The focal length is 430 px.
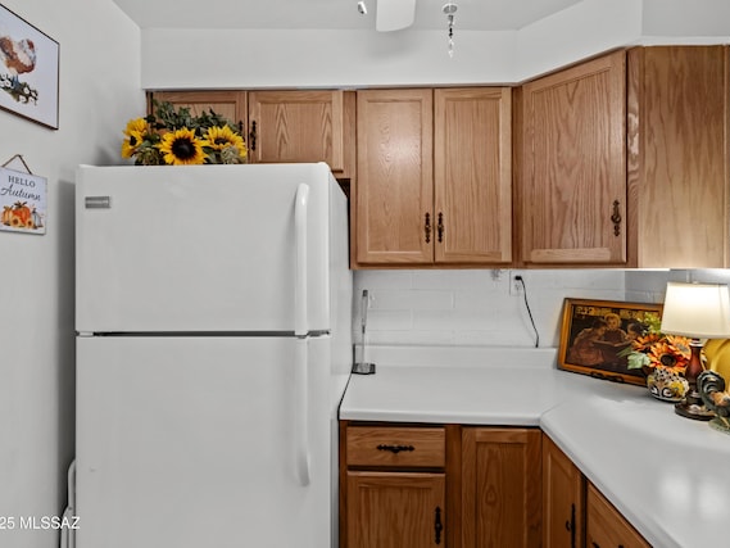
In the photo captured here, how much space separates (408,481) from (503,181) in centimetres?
126

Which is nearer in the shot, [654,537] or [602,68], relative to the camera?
[654,537]

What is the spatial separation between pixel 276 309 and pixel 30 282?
0.72 m

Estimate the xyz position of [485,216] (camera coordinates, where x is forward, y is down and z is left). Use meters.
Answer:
(1.85, -0.25, -0.53)

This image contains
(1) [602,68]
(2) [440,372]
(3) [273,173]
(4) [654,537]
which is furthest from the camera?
(2) [440,372]

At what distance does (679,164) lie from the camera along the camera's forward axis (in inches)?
58.3

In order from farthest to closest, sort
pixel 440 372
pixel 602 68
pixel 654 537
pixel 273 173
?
pixel 440 372
pixel 602 68
pixel 273 173
pixel 654 537

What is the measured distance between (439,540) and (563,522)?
448 mm

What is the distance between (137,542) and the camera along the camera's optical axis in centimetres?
133

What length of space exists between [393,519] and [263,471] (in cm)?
53

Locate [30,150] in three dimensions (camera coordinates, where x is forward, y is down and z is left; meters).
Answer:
(1.29, -0.36, 0.99)

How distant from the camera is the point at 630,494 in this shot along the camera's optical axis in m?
0.92

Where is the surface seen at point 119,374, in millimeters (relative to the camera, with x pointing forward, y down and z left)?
(1327, 305, 744)

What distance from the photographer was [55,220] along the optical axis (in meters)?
1.40

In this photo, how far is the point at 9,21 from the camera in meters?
1.21

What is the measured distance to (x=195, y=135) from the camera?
1.52 m

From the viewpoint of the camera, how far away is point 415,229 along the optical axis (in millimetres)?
1874

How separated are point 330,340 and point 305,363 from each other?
0.14 metres

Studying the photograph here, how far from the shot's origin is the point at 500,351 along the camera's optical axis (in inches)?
83.1

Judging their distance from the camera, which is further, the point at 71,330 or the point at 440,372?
the point at 440,372

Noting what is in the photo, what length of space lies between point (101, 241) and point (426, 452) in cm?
127

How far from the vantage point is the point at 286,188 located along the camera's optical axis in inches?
52.1

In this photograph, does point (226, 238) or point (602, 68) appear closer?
point (226, 238)
